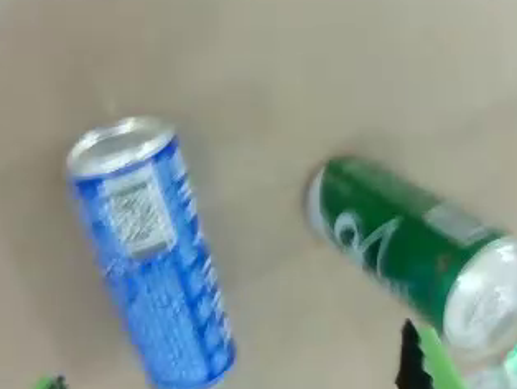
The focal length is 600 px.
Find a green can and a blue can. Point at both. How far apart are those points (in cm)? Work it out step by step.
Green can: pixel (423, 257), depth ~ 24.0 cm
Blue can: pixel (152, 257), depth ~ 26.7 cm
Difference across the image ~ 11.6 cm
Depth difference = 26.7 - 24.0 = 2.7 cm
Total distance = sqrt(difference across the image**2 + depth difference**2) = sqrt(11.6**2 + 2.7**2) = 11.9 cm
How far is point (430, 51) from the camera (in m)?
0.34
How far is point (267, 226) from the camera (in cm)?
33.9
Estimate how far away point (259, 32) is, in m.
0.30
